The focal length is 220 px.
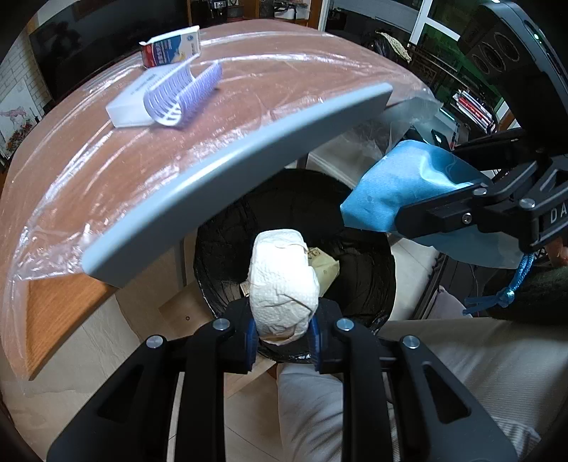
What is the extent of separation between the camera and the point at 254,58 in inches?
7.93

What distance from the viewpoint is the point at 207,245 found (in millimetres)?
230

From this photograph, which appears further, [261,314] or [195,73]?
[195,73]

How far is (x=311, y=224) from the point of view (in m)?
0.336

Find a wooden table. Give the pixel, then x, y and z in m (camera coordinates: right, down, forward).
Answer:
[107, 167], at (-0.129, -0.048, 0.118)

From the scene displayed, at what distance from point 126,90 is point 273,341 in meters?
0.226

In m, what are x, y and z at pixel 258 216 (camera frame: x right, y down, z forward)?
(-0.033, -0.022, 0.305)

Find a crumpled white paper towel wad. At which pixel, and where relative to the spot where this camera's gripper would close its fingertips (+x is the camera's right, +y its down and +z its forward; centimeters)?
(282, 281), offset (0.1, -1.8, -5.8)

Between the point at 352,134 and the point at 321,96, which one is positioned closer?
the point at 321,96

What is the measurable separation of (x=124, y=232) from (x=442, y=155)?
0.551 ft

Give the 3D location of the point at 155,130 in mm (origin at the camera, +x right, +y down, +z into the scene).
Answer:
(-97, -79, 135)

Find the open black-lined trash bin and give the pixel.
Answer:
[362, 284]

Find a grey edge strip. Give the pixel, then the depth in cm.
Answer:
(227, 178), 11.0 cm

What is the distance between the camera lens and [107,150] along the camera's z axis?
12.5 centimetres

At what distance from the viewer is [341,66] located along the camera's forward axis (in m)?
0.212

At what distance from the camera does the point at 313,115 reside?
0.408 ft

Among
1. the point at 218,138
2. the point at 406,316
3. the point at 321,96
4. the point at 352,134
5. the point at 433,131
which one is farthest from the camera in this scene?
the point at 406,316

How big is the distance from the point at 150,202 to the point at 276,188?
0.203 meters

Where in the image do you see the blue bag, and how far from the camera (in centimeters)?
(394, 185), 10.1 centimeters

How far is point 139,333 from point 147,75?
924 mm

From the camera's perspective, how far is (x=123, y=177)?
115mm

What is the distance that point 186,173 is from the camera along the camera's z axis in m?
0.097
